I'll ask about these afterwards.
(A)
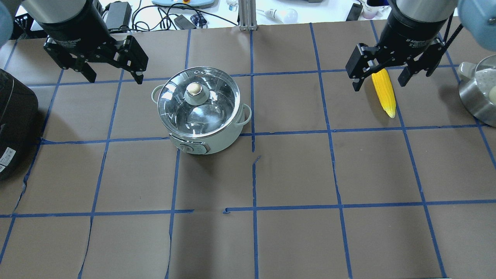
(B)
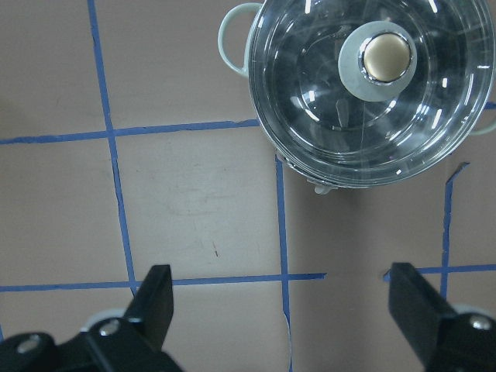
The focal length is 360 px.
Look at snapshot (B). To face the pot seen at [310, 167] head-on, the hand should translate 4.2 centimeters right and 1.0 centimeters up.
